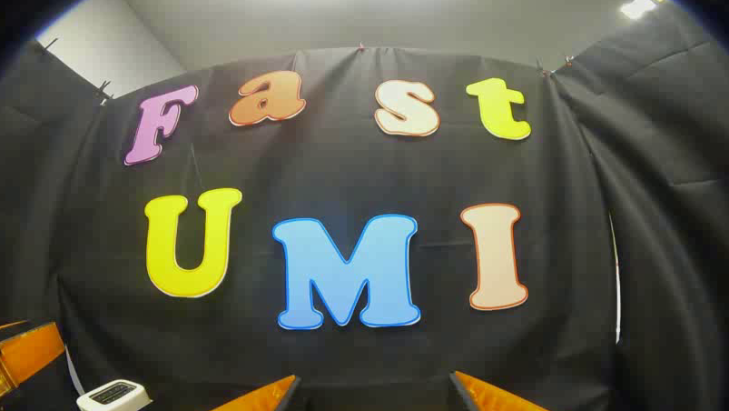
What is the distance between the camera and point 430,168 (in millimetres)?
682

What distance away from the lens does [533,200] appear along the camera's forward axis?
0.657 meters

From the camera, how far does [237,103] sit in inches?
28.49

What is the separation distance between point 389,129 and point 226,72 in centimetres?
56.9

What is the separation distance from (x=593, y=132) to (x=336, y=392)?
3.570 ft

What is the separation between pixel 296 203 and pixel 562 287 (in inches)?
27.85

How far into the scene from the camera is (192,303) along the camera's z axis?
0.610 meters

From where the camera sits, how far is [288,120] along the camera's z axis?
0.710m

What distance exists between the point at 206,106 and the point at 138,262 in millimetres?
537

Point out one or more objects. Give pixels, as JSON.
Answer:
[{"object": "white toaster", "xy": [112, 402]}]

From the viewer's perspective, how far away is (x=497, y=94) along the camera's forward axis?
734mm

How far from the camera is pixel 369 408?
0.561 m

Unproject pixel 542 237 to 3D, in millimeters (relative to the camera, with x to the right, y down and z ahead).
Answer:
(450, 73, 634)

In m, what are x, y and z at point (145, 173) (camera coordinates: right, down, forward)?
(-0.639, -0.147, 0.677)

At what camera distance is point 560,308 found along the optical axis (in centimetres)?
57.8

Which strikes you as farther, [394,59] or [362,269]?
[394,59]
